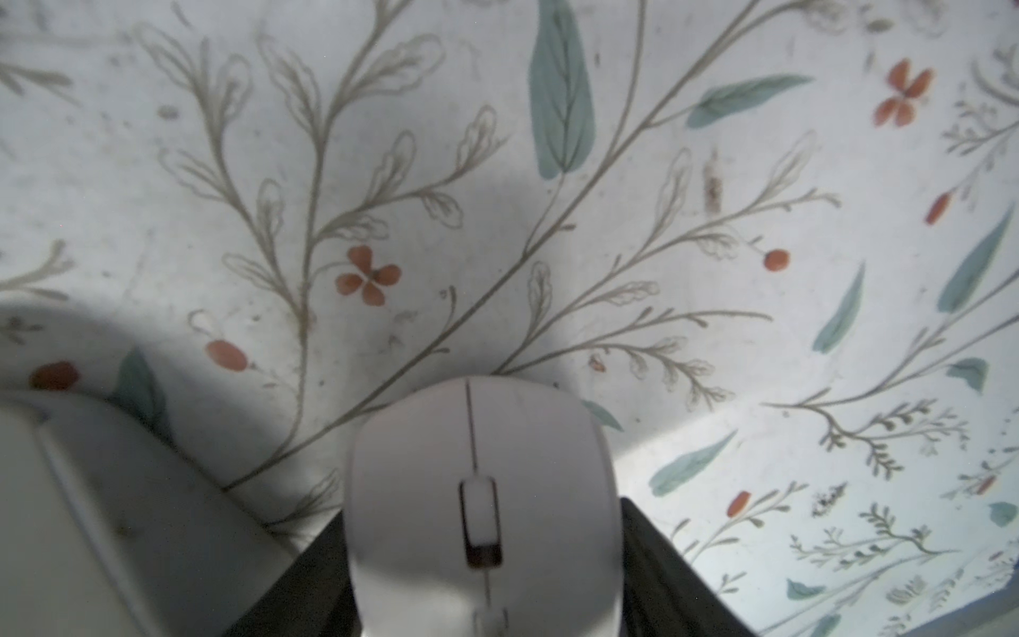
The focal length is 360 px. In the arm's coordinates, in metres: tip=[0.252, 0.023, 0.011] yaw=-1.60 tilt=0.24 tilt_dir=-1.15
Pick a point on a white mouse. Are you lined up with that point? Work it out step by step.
White mouse: pixel (436, 452)
Going straight down, the gripper lands at: (491, 488)
Gap right in the image ≈ -0.016 m
Gap up in the image ≈ 0.030 m
Image right, in the arm's axes = (cos(yaw), sin(yaw)) = (cos(-1.60), sin(-1.60)) = (-0.029, -1.000)
Image up, in the arm's axes = (-sin(yaw), cos(yaw)) = (1.000, -0.029)
Move = gap right × image right + gap up × image up = -0.016 × (-0.029, -1.000) + 0.030 × (1.000, -0.029) = (0.030, 0.015) m
Goal = tip + move = (0.252, 0.023) + (0.030, 0.015) = (0.282, 0.038) m
Distance to move = √(0.030² + 0.015²) = 0.034 m
Lined up (within 0.02 m)? 0.034 ≥ 0.02, so no
